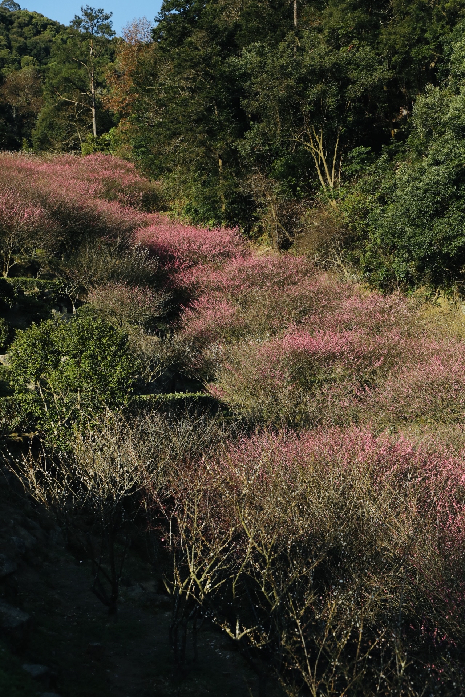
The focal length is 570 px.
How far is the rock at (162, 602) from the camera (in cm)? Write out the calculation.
Endpoints: (151, 601), (171, 601)
Real size ≈ 30.8 cm
Size in the image = 171 - 151 = 20 px
Distance from the camera = focal length * real size / size in the image = 570 * 30.8 / 20 = 877.8 cm
